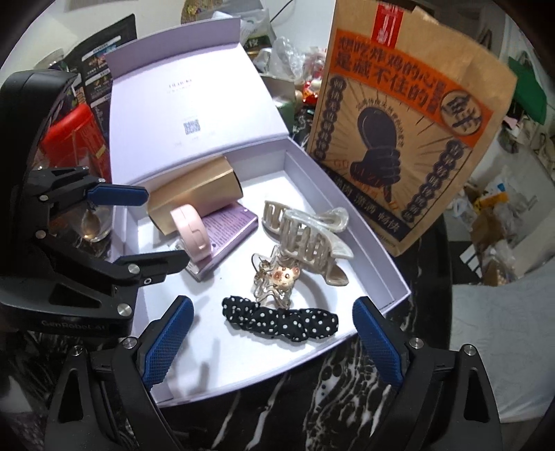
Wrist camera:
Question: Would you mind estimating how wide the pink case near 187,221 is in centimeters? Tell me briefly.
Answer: The pink case near 187,221 measures 2.0 centimetres across.

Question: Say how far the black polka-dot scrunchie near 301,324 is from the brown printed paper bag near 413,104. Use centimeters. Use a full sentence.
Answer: The brown printed paper bag near 413,104 lies at a distance from the black polka-dot scrunchie near 301,324 of about 19.5 centimetres.

